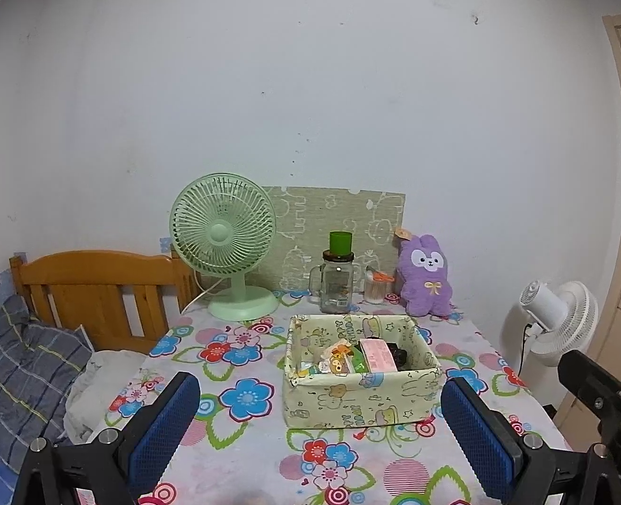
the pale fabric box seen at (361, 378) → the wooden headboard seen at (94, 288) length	0.913 m
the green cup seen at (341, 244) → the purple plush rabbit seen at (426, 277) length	0.226 m
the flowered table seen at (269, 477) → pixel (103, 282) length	0.824 m
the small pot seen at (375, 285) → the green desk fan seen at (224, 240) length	0.387 m
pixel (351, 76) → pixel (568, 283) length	0.907 m
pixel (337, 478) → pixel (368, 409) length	0.097 m
